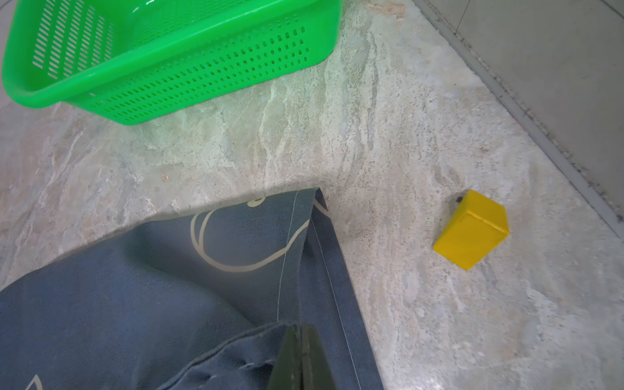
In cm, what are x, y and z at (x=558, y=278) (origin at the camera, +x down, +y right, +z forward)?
(5.8, 18.3, 17.4)

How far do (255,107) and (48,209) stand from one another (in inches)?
12.88

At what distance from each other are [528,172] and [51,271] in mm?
500

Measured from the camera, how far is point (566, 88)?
203 mm

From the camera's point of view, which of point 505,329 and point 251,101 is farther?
point 251,101

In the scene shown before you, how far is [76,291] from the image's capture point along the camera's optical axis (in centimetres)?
22.8

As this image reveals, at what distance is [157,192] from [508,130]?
37.1 cm

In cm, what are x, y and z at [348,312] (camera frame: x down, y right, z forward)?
(9.4, 3.1, 19.1)

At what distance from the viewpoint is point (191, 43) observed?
0.178 m

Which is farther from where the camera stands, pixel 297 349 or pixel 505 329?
pixel 505 329

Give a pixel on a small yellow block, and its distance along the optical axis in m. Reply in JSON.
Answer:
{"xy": [474, 231], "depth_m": 0.172}

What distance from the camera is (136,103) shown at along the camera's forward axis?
9.96 inches

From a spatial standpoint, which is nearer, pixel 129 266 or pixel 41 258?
pixel 129 266

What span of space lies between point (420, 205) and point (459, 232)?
3.7 centimetres

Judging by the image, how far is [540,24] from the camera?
0.670 ft

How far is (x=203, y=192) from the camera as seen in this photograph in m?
0.251

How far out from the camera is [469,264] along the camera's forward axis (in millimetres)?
183

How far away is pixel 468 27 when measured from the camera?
260mm
